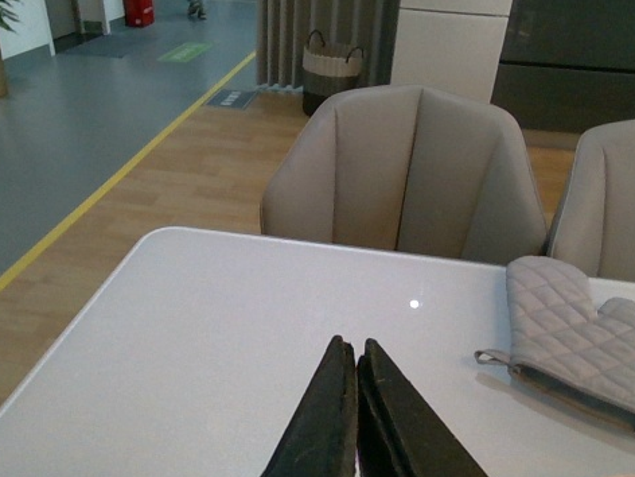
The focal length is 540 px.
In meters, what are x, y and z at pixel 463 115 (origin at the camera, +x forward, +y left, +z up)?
(0.828, -0.223, 0.188)

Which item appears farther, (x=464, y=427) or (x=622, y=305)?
(x=622, y=305)

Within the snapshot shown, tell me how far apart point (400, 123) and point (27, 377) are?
0.616 meters

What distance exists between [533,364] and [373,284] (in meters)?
0.237

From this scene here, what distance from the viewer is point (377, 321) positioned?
2.094 ft

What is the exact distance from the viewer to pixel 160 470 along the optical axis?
451 mm

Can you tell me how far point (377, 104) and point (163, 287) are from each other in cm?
42.4

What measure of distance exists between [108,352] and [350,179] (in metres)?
0.459

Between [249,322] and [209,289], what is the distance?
0.086 m

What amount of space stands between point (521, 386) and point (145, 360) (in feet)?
1.281

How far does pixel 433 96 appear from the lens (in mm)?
840

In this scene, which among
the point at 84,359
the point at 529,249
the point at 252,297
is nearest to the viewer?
the point at 84,359

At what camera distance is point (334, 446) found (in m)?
0.069

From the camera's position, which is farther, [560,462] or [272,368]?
[272,368]

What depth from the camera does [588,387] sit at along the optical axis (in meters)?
0.503

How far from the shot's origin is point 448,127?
0.838m

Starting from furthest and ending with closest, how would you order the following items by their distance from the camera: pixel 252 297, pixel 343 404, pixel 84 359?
pixel 252 297 → pixel 84 359 → pixel 343 404

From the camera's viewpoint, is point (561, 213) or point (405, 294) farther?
point (561, 213)

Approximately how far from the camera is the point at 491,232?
2.764 ft

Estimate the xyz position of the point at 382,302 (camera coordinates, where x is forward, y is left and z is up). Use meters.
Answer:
(0.673, -0.081, -0.080)

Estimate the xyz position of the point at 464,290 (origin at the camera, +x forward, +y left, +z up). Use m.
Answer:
(0.698, -0.190, -0.067)

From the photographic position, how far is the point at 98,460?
1.502 ft

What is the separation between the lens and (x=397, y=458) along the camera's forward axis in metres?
0.070
